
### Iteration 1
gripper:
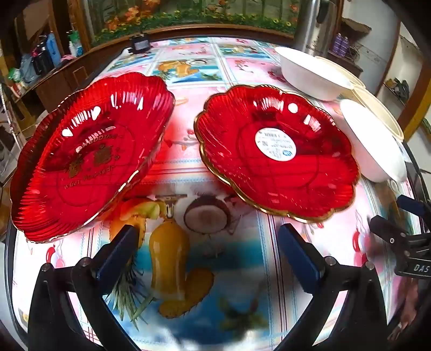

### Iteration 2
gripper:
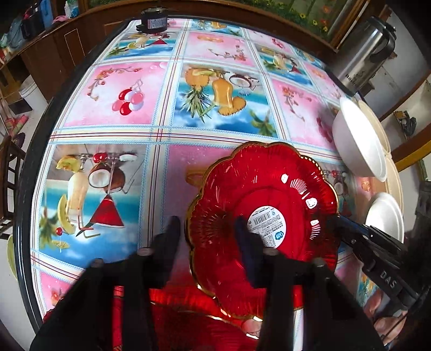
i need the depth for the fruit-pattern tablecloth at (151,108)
Approx. 170 mm.
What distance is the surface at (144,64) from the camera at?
Approx. 197 mm.
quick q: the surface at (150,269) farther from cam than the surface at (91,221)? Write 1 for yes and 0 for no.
0
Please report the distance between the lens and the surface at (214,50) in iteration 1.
Approx. 329 mm.
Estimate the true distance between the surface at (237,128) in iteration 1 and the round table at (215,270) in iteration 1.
Approx. 132 mm.
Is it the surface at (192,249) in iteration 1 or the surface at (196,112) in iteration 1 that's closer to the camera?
The surface at (192,249) in iteration 1.
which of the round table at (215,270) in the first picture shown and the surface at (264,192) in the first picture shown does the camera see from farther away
The surface at (264,192) in the first picture shown.
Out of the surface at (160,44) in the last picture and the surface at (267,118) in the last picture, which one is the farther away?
The surface at (160,44) in the last picture.
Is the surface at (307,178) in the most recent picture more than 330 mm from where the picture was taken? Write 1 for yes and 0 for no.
0
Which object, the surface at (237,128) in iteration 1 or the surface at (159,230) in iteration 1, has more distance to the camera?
The surface at (237,128) in iteration 1.
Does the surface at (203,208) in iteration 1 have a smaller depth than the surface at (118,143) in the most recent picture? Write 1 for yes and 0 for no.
1
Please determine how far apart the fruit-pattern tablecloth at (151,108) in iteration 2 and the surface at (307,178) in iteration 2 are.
Approx. 187 mm.
